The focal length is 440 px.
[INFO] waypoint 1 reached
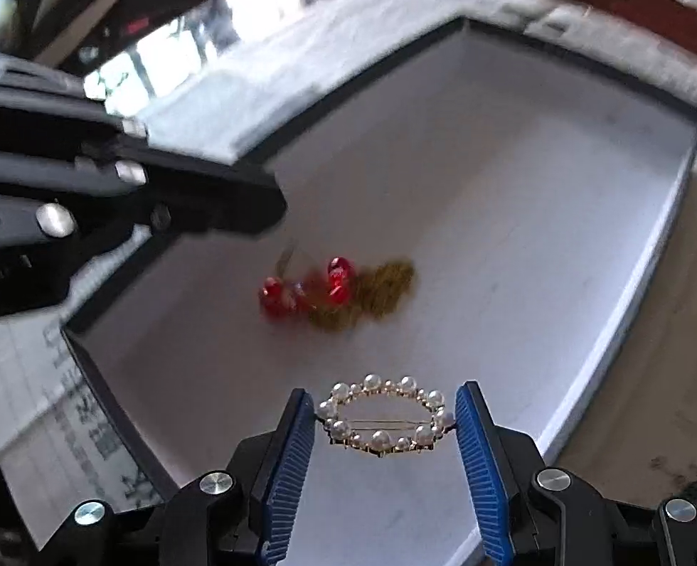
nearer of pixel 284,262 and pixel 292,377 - Pixel 292,377.
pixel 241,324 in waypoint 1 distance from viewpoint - 0.19 m.
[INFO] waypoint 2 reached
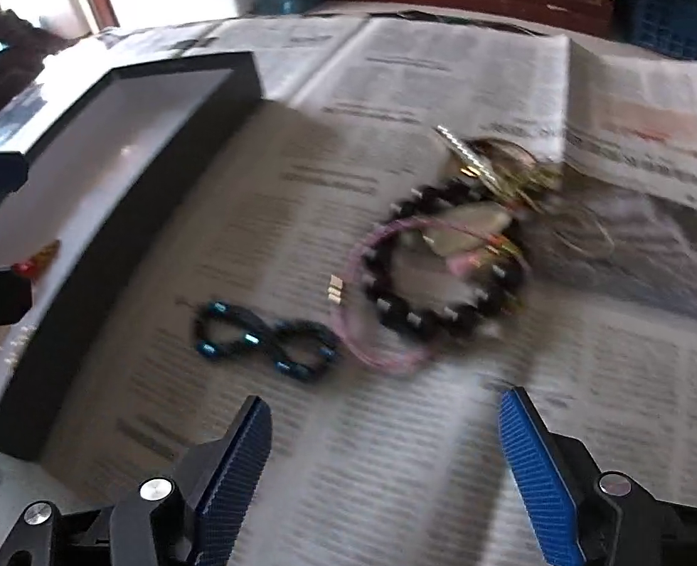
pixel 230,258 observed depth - 0.22 m.
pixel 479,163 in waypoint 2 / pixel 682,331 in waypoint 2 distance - 0.14 m.
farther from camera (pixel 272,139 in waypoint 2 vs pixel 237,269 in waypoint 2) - Pixel 272,139 in waypoint 2.
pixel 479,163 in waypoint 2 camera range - 0.23 m.
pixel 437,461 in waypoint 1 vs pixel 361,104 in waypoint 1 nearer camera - Pixel 437,461 in waypoint 1.
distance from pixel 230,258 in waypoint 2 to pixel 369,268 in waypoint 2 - 0.07 m.
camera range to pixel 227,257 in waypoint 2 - 0.22 m.
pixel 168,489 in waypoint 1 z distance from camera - 0.12 m.
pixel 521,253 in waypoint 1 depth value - 0.18 m.
